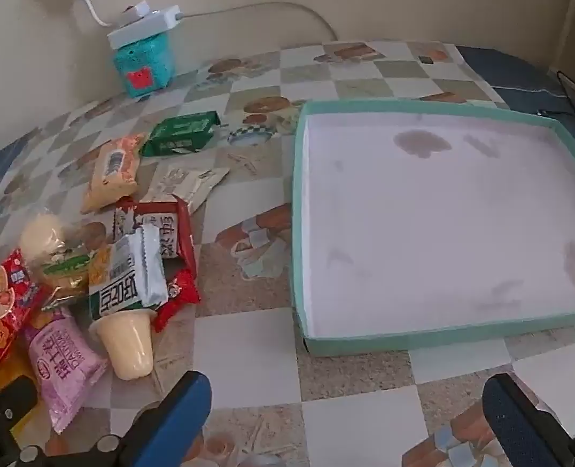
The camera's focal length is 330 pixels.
Quick sanity check: the point at 313,275 more than 4in out from the camera?
Answer: yes
Would you say the point at 429,94 sits under 7in away from the camera?
Answer: no
Tell me the distance from the viewpoint to the point at 193,301. Give it in inches.
Answer: 8.3in
Looking from the camera, how much further away is the point at 226,260 than the point at 308,391 (inches)?
Answer: 2.6in
